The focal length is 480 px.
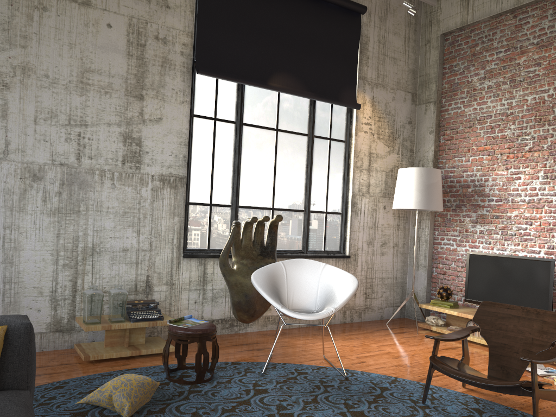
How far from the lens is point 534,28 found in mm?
6130

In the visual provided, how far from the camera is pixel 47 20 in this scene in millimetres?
4710

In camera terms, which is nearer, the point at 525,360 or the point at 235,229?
the point at 525,360

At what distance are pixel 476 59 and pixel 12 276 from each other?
21.1 feet

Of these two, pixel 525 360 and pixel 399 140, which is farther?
pixel 399 140

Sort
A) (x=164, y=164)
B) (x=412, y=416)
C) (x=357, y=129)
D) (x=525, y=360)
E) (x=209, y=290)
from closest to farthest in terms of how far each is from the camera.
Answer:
(x=525, y=360) → (x=412, y=416) → (x=164, y=164) → (x=209, y=290) → (x=357, y=129)

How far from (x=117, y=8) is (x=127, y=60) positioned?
0.53m

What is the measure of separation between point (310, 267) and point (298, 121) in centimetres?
234

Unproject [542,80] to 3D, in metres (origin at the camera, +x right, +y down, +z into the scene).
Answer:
(3.30, -1.80, 6.01)

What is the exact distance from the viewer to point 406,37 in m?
7.39

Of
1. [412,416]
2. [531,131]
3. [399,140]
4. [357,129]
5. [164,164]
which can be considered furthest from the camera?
[399,140]

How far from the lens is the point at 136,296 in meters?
5.27

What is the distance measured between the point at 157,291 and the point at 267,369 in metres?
1.62

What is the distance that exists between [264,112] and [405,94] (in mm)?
2538

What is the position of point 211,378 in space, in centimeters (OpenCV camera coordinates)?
(-58, 134, 419)

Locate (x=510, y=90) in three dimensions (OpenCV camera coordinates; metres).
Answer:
(3.07, -1.76, 6.37)

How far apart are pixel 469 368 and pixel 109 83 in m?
4.41

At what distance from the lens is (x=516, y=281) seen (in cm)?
587

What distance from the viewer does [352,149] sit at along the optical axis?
6927 millimetres

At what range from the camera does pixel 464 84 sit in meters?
6.97

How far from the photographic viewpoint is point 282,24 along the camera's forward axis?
614 centimetres

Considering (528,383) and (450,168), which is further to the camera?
(450,168)

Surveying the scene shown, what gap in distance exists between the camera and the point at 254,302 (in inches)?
211
